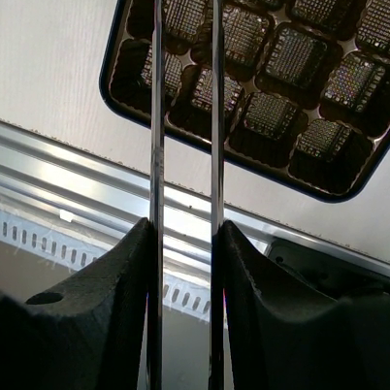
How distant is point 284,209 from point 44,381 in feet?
0.94

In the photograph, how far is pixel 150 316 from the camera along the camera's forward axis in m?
0.12

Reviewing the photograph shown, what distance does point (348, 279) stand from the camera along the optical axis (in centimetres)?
32.4

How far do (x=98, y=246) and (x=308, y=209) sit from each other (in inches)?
7.87

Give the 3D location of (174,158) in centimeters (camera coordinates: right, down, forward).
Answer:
(-1.7, -3.1, 31.7)

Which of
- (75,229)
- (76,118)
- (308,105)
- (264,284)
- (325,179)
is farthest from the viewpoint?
(75,229)

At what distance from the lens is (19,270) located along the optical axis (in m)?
0.41

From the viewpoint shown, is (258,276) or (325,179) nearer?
(258,276)

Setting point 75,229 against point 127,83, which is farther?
point 75,229

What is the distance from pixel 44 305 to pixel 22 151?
0.31 metres

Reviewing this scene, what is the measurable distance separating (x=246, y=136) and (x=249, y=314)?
0.682 ft

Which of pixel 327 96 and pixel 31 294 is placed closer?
pixel 327 96

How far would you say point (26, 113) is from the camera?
1.075 feet

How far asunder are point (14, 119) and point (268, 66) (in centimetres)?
22.3

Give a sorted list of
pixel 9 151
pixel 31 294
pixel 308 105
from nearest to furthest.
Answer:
pixel 308 105 < pixel 9 151 < pixel 31 294

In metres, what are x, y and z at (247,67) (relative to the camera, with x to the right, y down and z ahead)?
(0.037, -0.090, 0.263)

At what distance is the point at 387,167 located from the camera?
0.932 ft

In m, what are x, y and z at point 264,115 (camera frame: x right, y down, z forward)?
(0.051, -0.059, 0.280)

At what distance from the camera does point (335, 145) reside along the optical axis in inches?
10.98

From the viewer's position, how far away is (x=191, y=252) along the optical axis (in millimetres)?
353

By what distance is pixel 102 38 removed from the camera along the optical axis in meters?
0.28

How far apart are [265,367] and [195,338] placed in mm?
360

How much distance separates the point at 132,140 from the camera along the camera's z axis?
1.042ft
